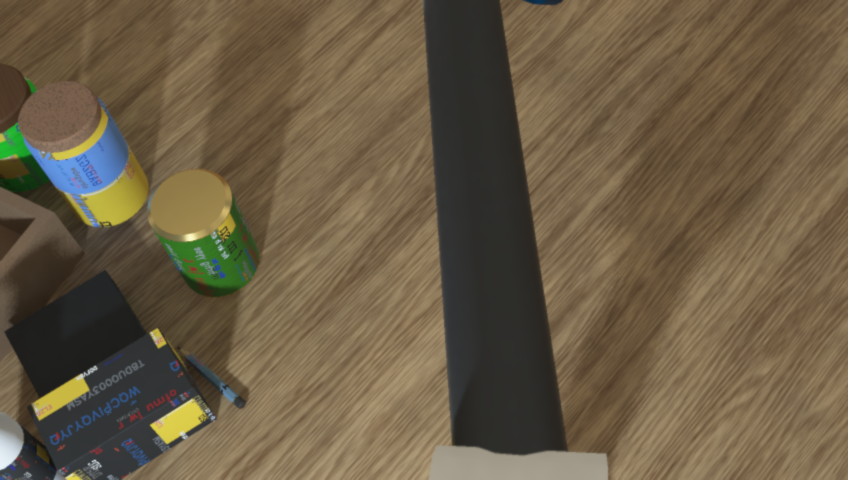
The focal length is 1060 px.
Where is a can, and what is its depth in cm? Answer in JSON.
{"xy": [204, 232], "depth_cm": 88.8}
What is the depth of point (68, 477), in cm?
84.6
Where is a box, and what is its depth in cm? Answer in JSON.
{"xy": [121, 412], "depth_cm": 85.1}
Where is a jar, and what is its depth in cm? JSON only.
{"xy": [83, 153], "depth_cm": 93.1}
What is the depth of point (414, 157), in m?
1.038
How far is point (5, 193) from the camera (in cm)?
97.1
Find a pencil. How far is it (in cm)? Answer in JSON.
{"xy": [213, 379], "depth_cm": 92.8}
